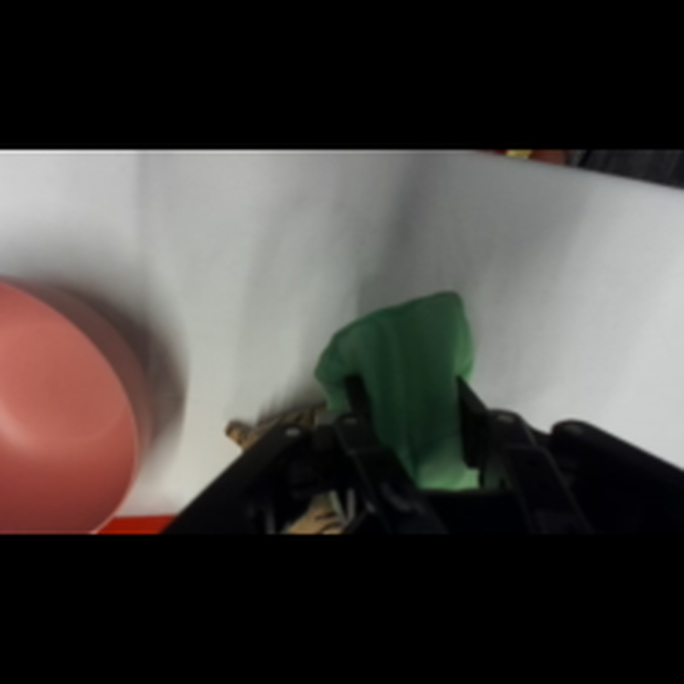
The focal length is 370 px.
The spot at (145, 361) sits 252 mm from the camera.
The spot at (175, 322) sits 244 mm from the camera.
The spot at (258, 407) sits 259 mm from the camera.
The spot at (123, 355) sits 209 mm from the camera.
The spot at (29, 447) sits 264 mm from the camera.
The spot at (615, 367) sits 249 mm from the camera.
